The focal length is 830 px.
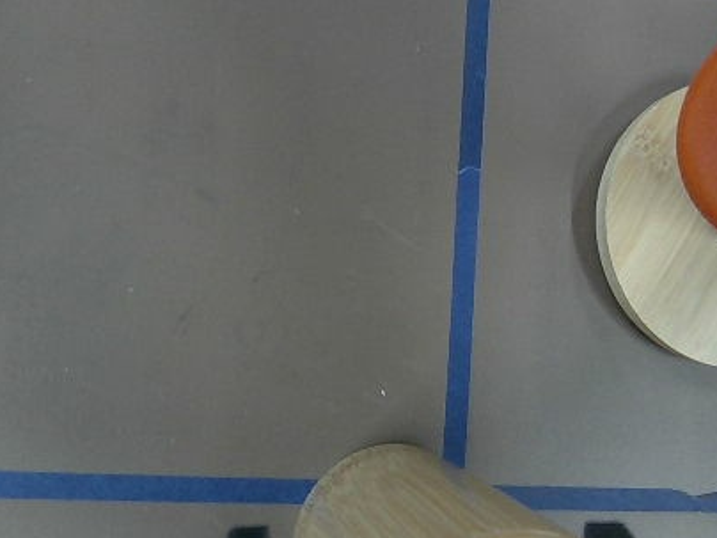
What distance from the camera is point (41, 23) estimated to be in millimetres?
314

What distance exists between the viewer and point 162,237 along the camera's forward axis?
320 mm

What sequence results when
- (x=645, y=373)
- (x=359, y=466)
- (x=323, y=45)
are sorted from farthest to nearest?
1. (x=645, y=373)
2. (x=323, y=45)
3. (x=359, y=466)

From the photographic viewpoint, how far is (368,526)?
25.3 cm

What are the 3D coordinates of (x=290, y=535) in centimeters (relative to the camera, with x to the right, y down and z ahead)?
(-2.7, 10.5, 32.7)

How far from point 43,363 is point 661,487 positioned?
0.859 feet

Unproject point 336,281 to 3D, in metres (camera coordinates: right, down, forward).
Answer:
(-0.009, 0.005, 0.334)

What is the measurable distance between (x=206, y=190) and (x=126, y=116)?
41 mm

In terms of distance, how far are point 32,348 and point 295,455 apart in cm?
10.8

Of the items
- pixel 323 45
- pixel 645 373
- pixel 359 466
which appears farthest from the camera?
pixel 645 373

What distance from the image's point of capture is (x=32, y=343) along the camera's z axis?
12.18 inches

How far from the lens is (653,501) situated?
35.8 centimetres

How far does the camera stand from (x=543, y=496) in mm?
349

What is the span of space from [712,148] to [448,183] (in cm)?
13.6

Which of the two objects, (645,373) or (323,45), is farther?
(645,373)

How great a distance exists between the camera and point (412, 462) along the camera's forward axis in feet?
1.008

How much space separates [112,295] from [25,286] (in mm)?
31

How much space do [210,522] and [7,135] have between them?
0.545 ft

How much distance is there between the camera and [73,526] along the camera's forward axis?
12.22 inches

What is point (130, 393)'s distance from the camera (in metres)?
0.316

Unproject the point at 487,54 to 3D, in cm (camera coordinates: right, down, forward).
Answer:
(5.5, -9.1, 35.0)

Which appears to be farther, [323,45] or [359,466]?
[323,45]
